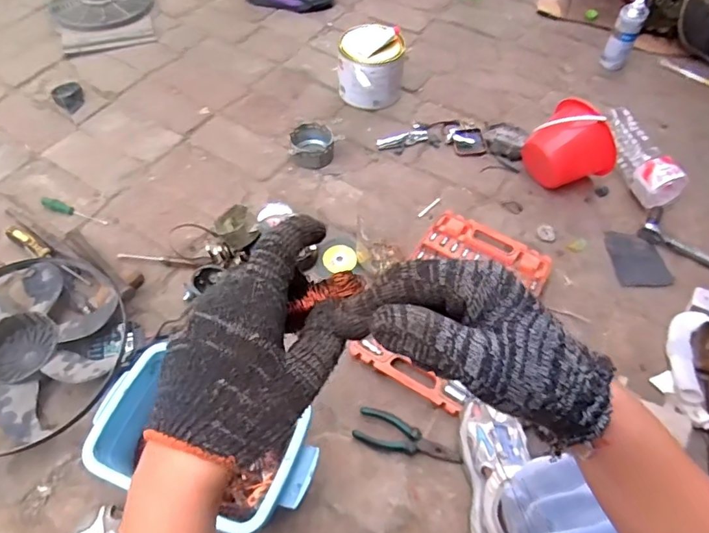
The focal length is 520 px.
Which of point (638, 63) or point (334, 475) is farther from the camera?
point (638, 63)

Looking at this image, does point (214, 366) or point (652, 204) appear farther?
point (652, 204)

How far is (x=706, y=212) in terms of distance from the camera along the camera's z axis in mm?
1141

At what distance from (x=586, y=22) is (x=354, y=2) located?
696 mm

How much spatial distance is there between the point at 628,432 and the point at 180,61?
4.749 ft

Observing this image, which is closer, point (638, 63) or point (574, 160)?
point (574, 160)

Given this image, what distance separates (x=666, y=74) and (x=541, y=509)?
139.2cm

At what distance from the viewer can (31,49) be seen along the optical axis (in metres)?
1.51

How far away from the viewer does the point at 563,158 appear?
43.01 inches

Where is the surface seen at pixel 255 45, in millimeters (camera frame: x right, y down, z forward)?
(-277, -617, 1449)

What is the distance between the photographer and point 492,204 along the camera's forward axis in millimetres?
1135

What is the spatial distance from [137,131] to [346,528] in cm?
99.3

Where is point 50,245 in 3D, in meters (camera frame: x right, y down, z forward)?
(-0.608, -0.042, 1.042)

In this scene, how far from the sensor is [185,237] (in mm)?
1057

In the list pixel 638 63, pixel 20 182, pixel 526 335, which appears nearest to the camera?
pixel 526 335

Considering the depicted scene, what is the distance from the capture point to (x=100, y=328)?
0.92 m

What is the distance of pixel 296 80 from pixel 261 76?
9.7 centimetres

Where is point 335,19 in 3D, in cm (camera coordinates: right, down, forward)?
(-5.6, -73.1, 153.6)

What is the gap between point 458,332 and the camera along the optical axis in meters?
0.26

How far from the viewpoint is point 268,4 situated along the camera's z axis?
153.0 centimetres

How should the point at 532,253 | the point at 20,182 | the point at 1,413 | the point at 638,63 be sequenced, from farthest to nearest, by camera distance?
the point at 638,63
the point at 20,182
the point at 532,253
the point at 1,413

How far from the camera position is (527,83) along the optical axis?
4.528 feet

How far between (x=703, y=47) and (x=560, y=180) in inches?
29.31
